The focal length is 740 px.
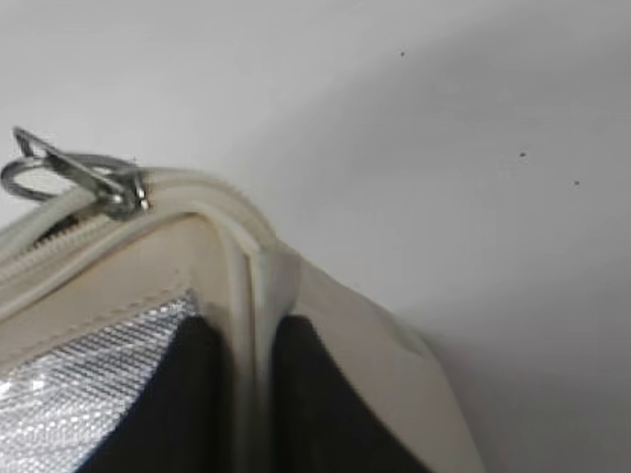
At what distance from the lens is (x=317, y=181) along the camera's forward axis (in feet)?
0.889

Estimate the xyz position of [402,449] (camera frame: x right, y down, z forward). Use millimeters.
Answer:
(9, 23, 82)

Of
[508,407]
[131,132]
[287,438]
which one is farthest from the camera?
[131,132]

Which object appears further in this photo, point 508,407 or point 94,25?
point 94,25

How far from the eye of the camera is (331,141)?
0.902ft

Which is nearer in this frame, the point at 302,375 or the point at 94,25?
the point at 302,375

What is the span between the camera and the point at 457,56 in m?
0.271

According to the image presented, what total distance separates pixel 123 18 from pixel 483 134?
0.580 feet

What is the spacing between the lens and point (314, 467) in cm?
7.8

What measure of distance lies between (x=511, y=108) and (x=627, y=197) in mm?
48

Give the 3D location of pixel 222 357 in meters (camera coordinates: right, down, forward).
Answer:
(-0.013, 0.017, 0.106)

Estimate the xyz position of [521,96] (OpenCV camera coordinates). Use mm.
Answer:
(69, -47, 257)

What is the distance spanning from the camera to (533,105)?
25.4cm

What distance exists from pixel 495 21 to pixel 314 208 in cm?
9.2

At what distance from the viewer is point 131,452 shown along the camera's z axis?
0.080 meters

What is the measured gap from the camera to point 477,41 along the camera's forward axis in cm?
27.1

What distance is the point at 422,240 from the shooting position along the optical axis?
0.250 meters

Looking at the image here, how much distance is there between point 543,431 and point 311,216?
0.102 meters

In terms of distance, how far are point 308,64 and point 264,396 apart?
206 mm

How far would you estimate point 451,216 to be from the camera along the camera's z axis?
25.0 cm

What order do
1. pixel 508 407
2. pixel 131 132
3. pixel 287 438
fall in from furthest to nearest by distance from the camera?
pixel 131 132 > pixel 508 407 > pixel 287 438

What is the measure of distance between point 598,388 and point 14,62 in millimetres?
289

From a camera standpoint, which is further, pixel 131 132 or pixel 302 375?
pixel 131 132
